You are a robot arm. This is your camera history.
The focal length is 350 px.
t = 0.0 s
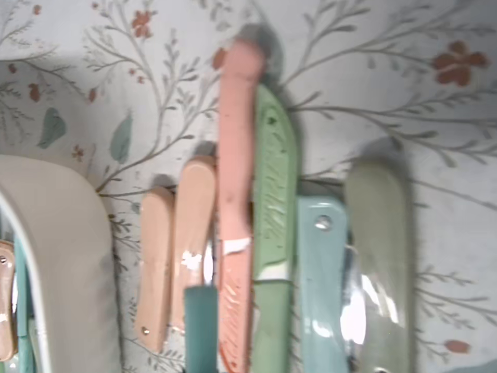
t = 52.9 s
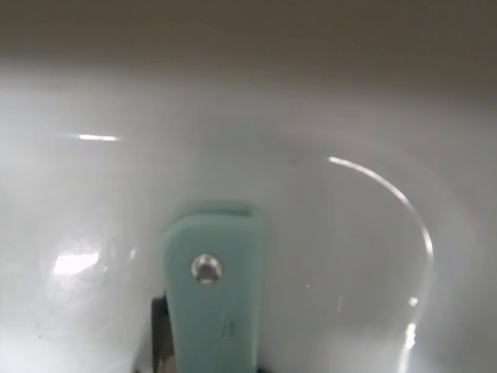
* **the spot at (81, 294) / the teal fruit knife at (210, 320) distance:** 3.2 centimetres
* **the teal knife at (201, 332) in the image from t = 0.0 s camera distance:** 8.1 centimetres
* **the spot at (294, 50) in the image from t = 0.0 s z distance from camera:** 15.3 centimetres
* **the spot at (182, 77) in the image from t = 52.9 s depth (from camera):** 6.9 centimetres
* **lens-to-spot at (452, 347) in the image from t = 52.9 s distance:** 9.5 centimetres
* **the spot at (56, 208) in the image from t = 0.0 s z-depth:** 17.1 centimetres
